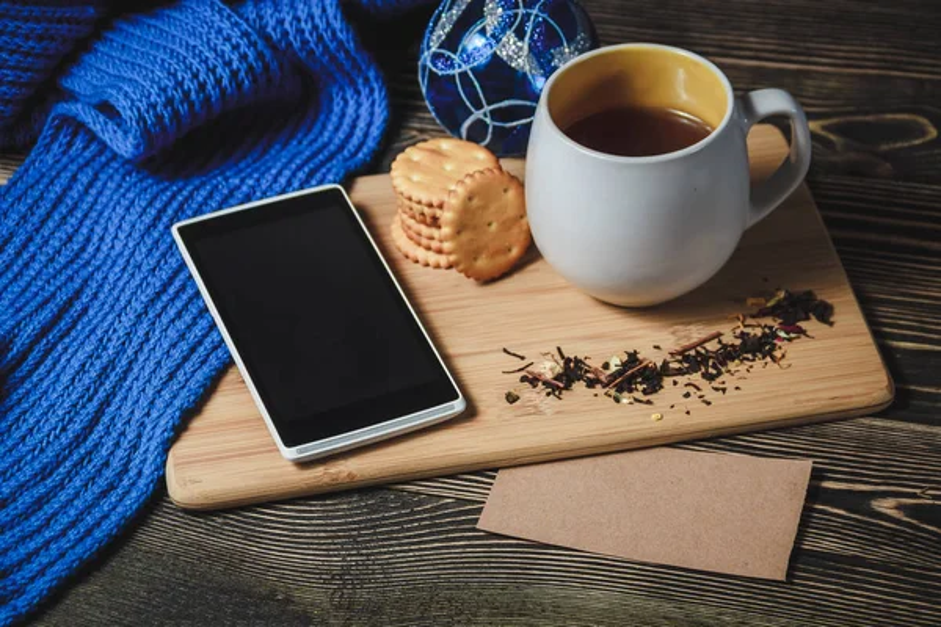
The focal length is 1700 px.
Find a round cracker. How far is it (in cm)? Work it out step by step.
Position in the image: (485, 224)
Edge pixels: (477, 279), (494, 168)
Apparent size = √((494 - 477)² + (279 - 168)²) = 112 px
Real size ≈ 4.8 cm
Distance = focal length · real size / apparent size = 1700 · 4.8 / 112 = 72.9 cm
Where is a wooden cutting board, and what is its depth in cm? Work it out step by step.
Position in the image: (574, 328)
Edge pixels: (173, 453), (850, 303)
Apparent size = √((850 - 173)² + (453 - 303)²) = 693 px
Real size ≈ 28.2 cm
Distance = focal length · real size / apparent size = 1700 · 28.2 / 693 = 69.2 cm
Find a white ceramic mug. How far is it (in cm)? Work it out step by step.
Position in the image: (654, 192)
Edge pixels: (541, 248), (783, 91)
Apparent size = √((783 - 541)² + (248 - 91)²) = 288 px
Real size ≈ 11.4 cm
Distance = focal length · real size / apparent size = 1700 · 11.4 / 288 = 67.3 cm
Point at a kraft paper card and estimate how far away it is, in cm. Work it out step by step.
Position in the image: (659, 508)
Edge pixels: (486, 502), (800, 511)
Apparent size = √((800 - 486)² + (511 - 502)²) = 314 px
Real size ≈ 12.2 cm
Distance = focal length · real size / apparent size = 1700 · 12.2 / 314 = 66.1 cm
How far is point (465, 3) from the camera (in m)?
0.756
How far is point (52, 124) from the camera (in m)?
0.792
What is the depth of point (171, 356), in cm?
70.8
